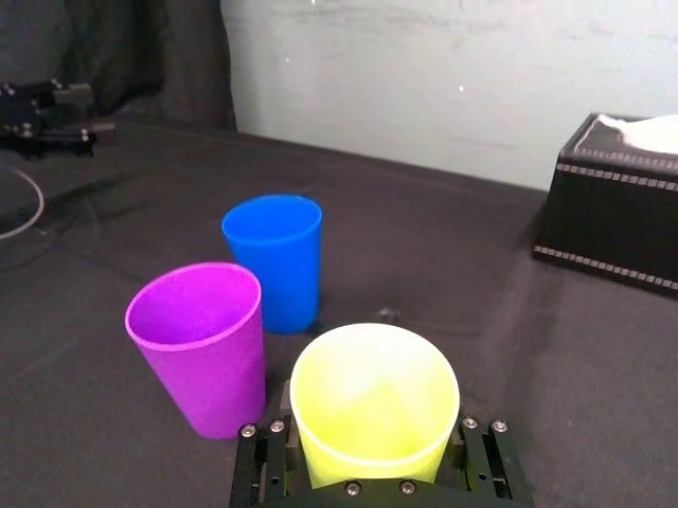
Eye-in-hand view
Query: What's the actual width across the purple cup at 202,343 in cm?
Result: 5.6
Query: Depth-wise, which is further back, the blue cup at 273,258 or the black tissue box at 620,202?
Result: black tissue box
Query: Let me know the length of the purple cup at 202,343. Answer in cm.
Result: 9.1
